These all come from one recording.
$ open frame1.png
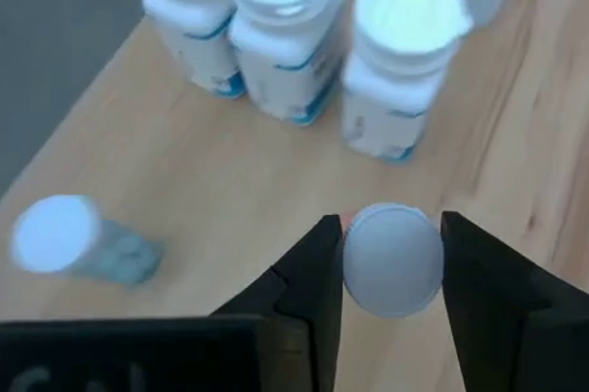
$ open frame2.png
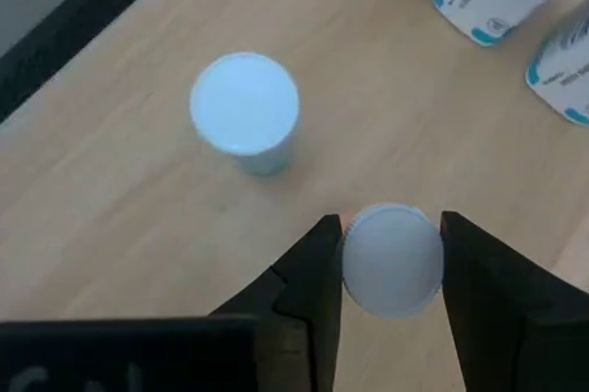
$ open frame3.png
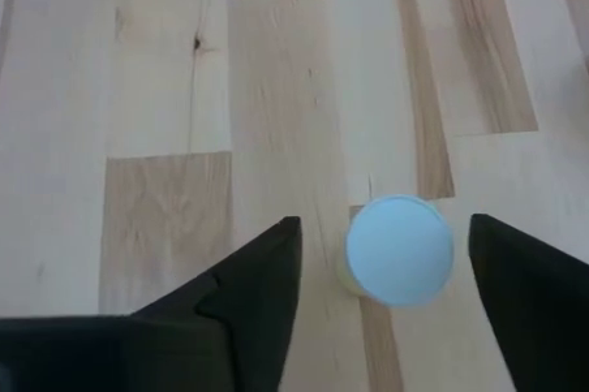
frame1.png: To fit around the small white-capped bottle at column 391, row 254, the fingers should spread 0.023 m.
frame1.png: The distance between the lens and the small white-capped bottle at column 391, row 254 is 0.095 m.
